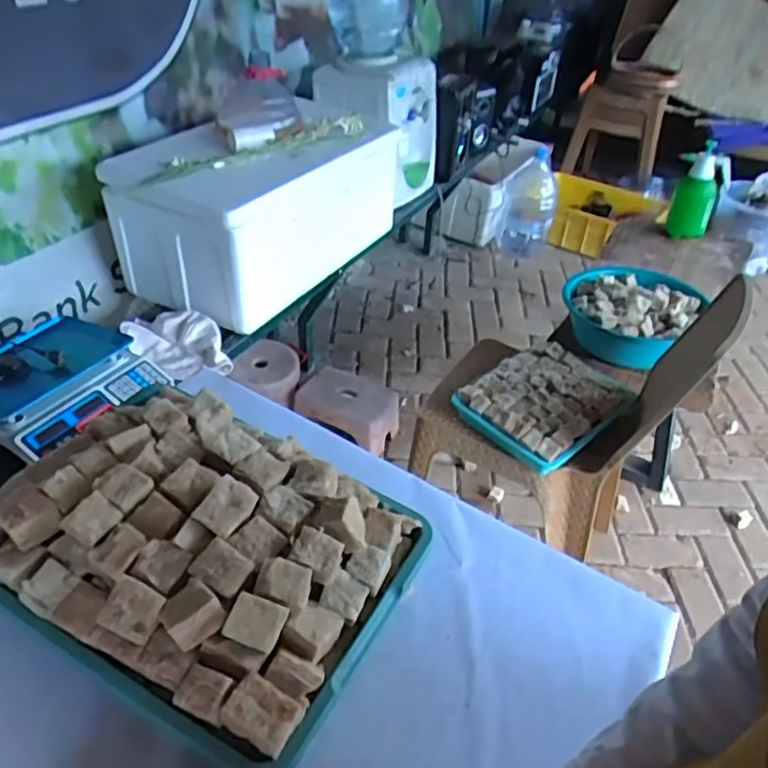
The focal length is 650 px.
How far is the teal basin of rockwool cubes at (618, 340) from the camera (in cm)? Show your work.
Opposite edges: (563, 301), (708, 301)
Physical size ≈ 36.6 cm
Apparent size = 708 - 563 = 145 px
Distance from the camera = focal length × physical size / apparent size = 650 × 36.6 / 145 = 164.1 cm
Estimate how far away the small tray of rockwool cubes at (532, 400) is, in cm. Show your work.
Opposite edges: (451, 402), (636, 394)
Physical size ≈ 40.1 cm
Apparent size = √((636 - 451)² + (402 - 394)²) = 185 px
Distance from the camera = focal length × physical size / apparent size = 650 × 40.1 / 185 = 140.9 cm
